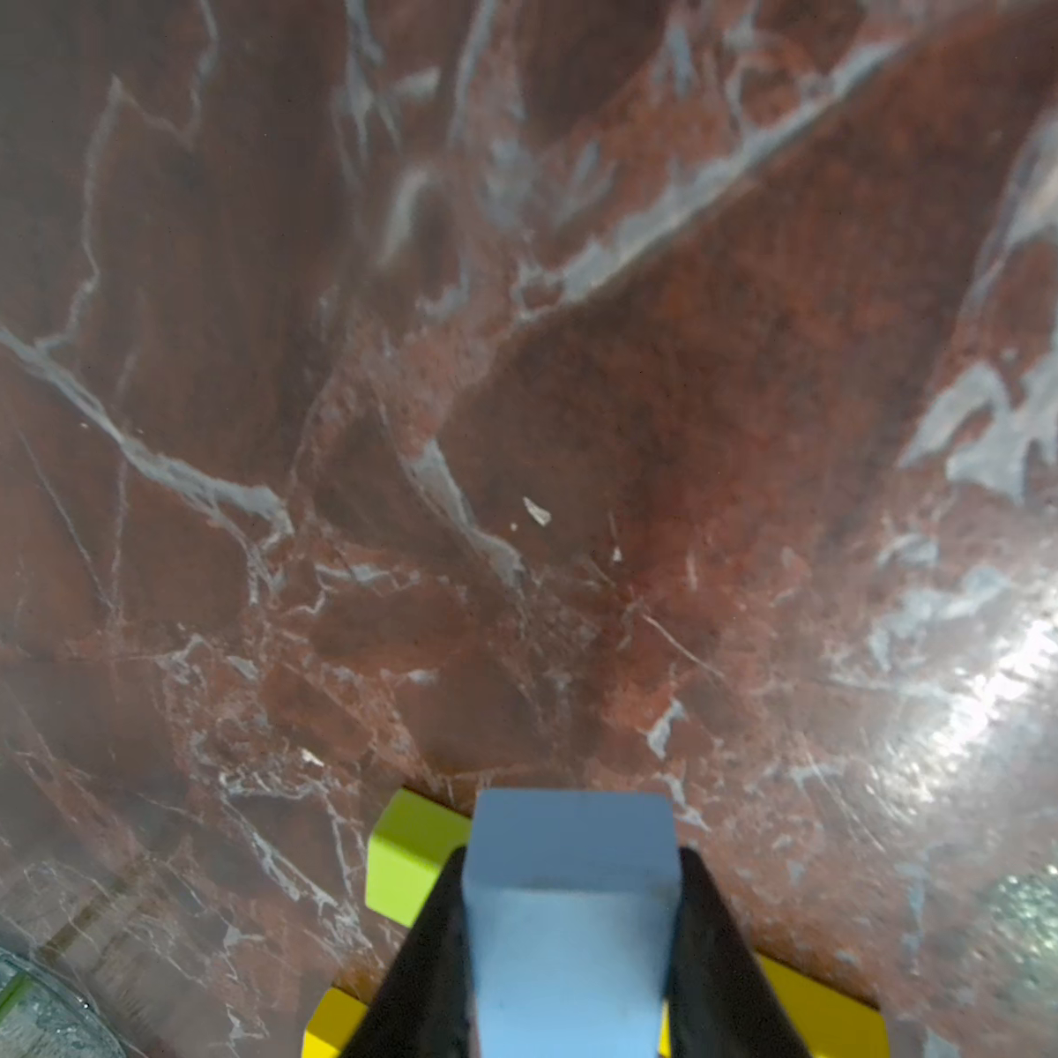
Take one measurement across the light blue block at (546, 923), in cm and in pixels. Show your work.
True span: about 2.7 cm
Endpoints: (468, 923), (674, 923)
Span in pixels = 674 - 468 = 206 px
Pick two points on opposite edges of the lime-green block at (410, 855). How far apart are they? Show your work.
True span: about 3.2 cm
Endpoints: (381, 914), (436, 804)
Span in pixels = sqrt((436 - 381)^2 + (914 - 804)^2) = 123 px
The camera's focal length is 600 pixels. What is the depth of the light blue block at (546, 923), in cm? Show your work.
Distance from the camera = focal length * true span / span in pixels = 600 * 2.7 / 206 = 7.9 cm
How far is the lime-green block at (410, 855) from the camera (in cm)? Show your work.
Distance from the camera = focal length * true span / span in pixels = 600 * 3.2 / 123 = 15.6 cm
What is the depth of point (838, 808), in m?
0.115
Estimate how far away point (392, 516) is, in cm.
11.6
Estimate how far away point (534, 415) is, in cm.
9.8
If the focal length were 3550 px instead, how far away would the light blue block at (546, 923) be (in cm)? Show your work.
Distance from the camera = focal length * true span / span in pixels = 3550 * 2.7 / 206 = 46.5 cm
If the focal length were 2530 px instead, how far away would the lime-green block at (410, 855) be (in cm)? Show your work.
Distance from the camera = focal length * true span / span in pixels = 2530 * 3.2 / 123 = 65.8 cm
